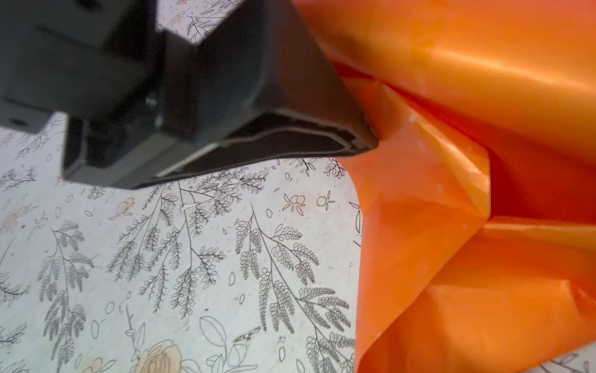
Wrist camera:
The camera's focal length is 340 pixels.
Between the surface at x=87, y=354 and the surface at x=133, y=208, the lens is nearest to the surface at x=87, y=354.
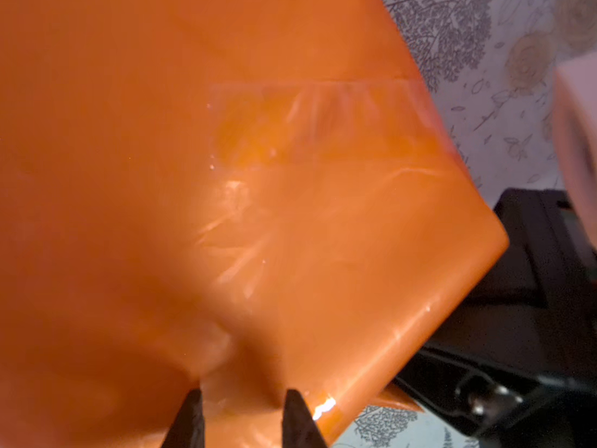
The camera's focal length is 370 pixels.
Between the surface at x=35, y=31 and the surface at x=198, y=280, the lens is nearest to the surface at x=35, y=31.
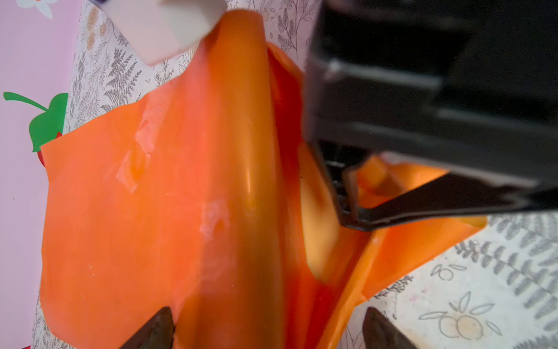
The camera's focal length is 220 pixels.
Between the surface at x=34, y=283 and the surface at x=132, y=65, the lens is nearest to the surface at x=132, y=65.
